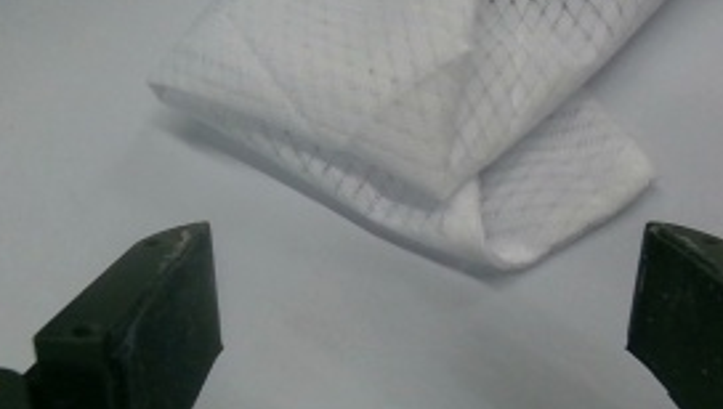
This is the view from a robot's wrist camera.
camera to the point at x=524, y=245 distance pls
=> Around 6.2 in.
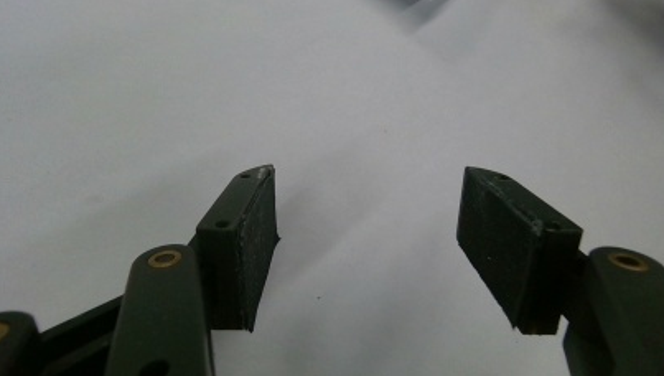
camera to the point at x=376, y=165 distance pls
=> Around 5.9 in.
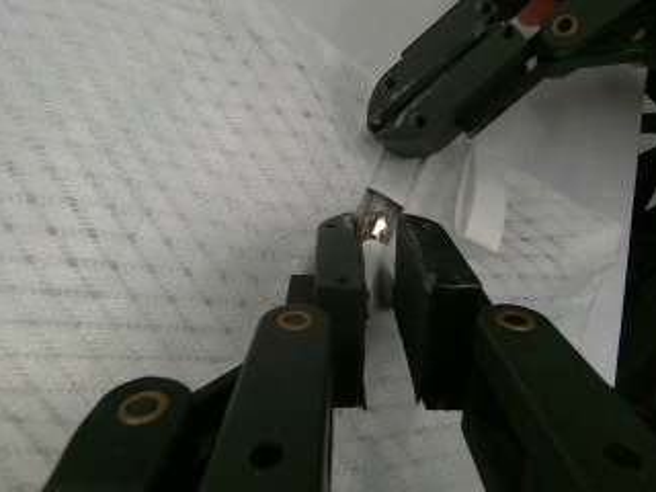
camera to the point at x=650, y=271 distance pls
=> Around 9.3 in.
